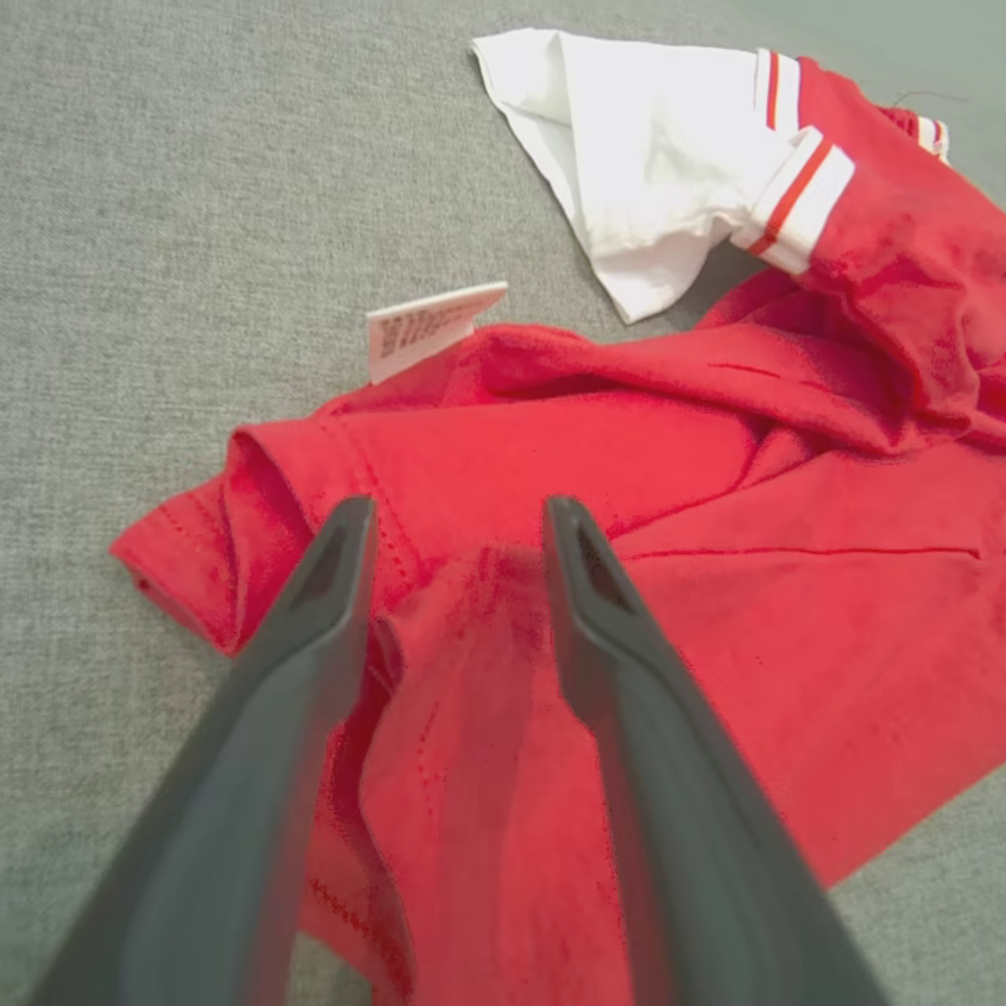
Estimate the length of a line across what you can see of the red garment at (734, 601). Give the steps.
True size ≈ 13.7 cm
Edge pixels: (557, 330), (890, 840)
Size in the image = sqrt((890 - 557)^2 + (840 - 330)^2) = 609 px
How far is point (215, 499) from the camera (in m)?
0.123
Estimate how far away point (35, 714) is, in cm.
11.7
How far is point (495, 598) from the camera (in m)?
0.123
